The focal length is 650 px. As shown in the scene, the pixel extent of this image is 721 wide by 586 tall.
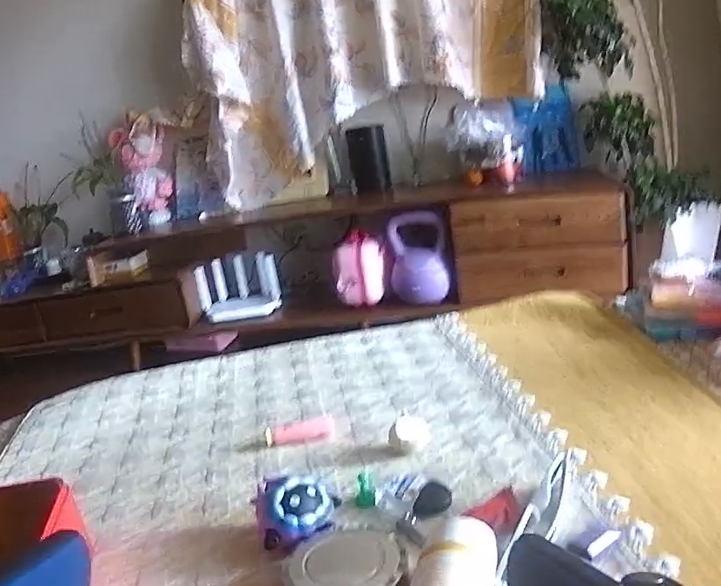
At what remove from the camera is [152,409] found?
65.4cm

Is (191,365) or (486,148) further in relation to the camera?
(486,148)

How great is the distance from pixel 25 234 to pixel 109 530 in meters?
2.215

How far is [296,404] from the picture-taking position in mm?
623

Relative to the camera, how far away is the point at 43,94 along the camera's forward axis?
7.054 feet

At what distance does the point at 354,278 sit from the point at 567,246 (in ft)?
2.023

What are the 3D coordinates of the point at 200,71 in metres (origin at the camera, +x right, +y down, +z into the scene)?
(-0.483, -0.705, 1.905)

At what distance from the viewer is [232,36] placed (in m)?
1.914

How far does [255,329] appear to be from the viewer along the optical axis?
6.564 feet

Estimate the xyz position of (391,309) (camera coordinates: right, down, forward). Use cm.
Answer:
(8.9, 4.7, 188.3)

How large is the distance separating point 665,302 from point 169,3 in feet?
6.301

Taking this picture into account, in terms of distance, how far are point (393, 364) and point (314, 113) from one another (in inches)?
56.19

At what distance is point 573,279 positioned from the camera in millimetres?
1762

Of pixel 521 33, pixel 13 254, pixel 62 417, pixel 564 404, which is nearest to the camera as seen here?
pixel 564 404

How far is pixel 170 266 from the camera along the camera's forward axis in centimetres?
206.5

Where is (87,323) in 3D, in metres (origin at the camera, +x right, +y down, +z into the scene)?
(-0.913, 0.085, 2.040)

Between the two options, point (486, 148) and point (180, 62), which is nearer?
point (486, 148)

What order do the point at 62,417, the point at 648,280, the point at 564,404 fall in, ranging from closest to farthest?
the point at 564,404 < the point at 62,417 < the point at 648,280

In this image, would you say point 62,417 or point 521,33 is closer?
point 62,417

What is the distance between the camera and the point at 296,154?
6.508ft

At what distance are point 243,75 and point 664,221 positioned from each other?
1313mm

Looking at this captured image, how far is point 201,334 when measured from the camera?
2013mm

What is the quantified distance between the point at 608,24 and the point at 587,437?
1.523 m
